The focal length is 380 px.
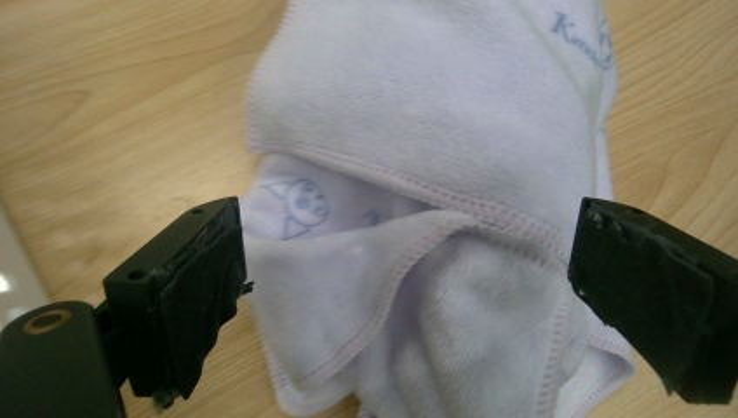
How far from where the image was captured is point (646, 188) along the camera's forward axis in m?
0.208

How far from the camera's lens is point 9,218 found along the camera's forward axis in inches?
5.99

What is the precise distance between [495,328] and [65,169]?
0.586ft

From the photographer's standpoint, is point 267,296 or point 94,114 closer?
point 267,296

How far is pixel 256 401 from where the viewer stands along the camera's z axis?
0.552 feet

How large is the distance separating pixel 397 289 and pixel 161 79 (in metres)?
0.138

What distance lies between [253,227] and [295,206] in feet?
0.058

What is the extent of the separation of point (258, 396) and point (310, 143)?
0.386 feet

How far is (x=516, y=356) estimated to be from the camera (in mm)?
111

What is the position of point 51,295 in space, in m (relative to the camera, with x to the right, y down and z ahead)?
(-0.131, 0.035, 0.154)

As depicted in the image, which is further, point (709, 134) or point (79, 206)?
point (709, 134)

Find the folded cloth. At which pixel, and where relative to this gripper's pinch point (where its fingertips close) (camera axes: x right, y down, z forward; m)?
(436, 216), offset (0.010, -0.005, -0.004)

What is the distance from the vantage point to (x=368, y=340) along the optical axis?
12.3 cm

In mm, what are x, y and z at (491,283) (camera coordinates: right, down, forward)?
(35, 21, 109)

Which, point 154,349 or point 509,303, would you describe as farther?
point 509,303

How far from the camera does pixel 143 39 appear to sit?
0.165 m

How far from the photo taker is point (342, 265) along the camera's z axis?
0.123 meters

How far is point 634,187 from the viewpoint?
0.678ft
